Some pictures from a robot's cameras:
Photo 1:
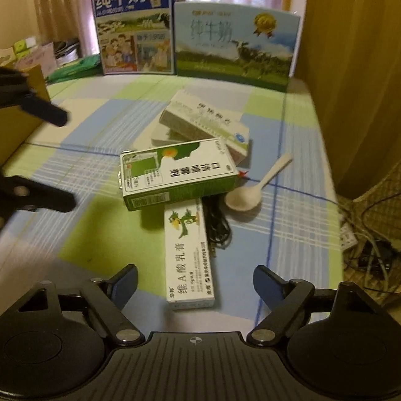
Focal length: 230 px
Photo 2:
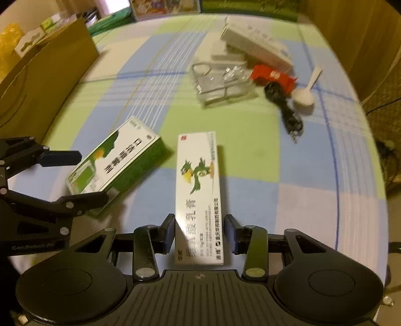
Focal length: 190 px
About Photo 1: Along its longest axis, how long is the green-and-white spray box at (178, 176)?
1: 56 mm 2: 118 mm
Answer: 2
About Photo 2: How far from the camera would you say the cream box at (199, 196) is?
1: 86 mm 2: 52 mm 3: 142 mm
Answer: 3
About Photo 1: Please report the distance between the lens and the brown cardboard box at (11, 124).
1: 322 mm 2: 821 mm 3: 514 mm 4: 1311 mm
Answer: 1
